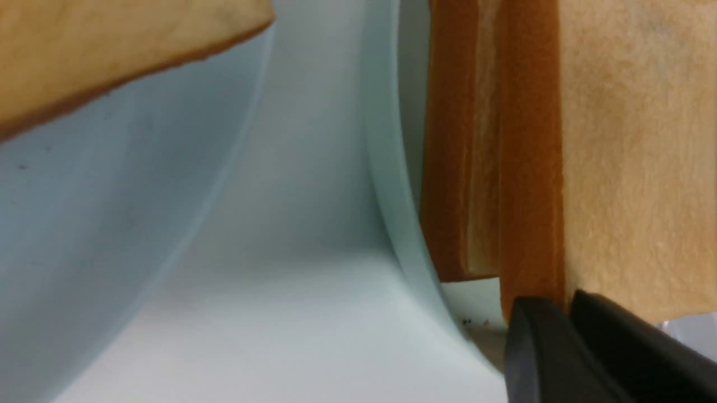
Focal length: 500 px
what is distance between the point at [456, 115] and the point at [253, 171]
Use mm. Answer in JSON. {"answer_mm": 58}
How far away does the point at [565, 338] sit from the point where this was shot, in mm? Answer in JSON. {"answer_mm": 96}
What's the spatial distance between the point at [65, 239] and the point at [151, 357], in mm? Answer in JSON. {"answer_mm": 29}
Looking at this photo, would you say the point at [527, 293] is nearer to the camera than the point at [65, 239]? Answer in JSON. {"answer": false}
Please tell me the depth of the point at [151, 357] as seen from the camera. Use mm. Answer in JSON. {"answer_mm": 98}
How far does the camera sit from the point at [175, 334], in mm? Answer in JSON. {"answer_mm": 102}
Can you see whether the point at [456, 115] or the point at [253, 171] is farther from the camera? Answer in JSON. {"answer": "point at [456, 115]"}
